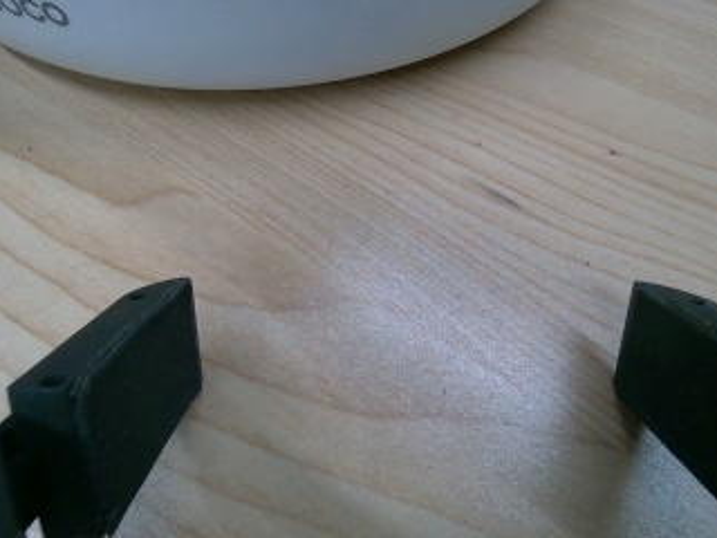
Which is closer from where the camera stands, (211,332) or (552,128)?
(211,332)

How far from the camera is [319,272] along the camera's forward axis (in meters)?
0.112

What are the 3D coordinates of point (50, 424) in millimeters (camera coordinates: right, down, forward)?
(-35, 18, 56)

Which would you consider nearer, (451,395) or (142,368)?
(142,368)

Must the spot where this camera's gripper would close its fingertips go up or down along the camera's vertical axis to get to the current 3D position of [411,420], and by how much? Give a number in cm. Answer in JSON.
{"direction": "down", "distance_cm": 2.3}

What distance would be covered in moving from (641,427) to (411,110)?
9.5 cm

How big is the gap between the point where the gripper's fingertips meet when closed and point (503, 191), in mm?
38

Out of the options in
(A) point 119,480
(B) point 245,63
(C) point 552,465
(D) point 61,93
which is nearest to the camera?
(A) point 119,480

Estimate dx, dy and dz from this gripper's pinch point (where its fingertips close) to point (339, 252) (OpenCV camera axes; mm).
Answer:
(-15, -10, 2)

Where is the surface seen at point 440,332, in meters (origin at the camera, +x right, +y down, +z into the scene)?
(0.018, 0.014, 0.104)

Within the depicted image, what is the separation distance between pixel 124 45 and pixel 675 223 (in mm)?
136

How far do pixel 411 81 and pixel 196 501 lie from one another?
0.118 m

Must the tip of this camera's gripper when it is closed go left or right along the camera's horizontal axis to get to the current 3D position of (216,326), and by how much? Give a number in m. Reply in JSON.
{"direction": "left", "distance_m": 0.041}

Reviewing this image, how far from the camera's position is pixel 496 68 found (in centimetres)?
14.3

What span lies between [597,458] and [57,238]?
0.128 meters

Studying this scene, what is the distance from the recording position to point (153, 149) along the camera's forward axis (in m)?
0.130

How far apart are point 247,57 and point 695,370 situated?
105mm

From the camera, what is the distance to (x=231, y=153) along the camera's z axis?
128 mm

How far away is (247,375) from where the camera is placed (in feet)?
0.330

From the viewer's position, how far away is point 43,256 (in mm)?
115

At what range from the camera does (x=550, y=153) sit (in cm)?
12.7

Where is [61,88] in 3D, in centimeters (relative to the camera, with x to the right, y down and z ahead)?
(-8.6, -5.2, 14.1)

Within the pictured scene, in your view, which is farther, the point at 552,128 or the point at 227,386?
the point at 552,128

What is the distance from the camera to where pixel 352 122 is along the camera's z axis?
0.437ft

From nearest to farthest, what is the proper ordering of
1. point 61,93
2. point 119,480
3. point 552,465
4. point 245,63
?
point 119,480, point 552,465, point 245,63, point 61,93

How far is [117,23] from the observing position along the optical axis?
104mm

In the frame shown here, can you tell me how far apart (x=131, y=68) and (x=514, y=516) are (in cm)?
12.7
